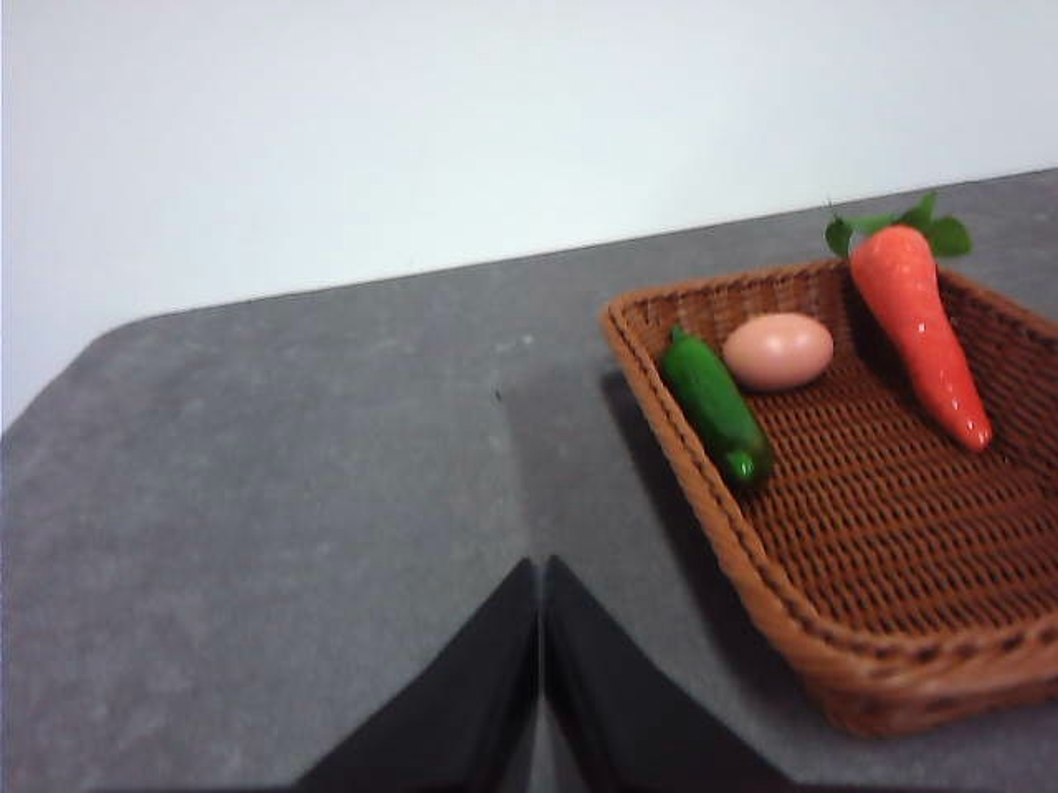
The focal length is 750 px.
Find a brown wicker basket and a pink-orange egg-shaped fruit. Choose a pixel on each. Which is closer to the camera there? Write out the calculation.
Brown wicker basket: at (890, 560), depth ≈ 30.4 cm
Pink-orange egg-shaped fruit: at (777, 351), depth ≈ 40.4 cm
Depths: 30.4 < 40.4
Closer to the camera: brown wicker basket
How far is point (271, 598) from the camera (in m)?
0.344
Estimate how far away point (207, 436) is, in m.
0.490
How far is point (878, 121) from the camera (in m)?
0.737
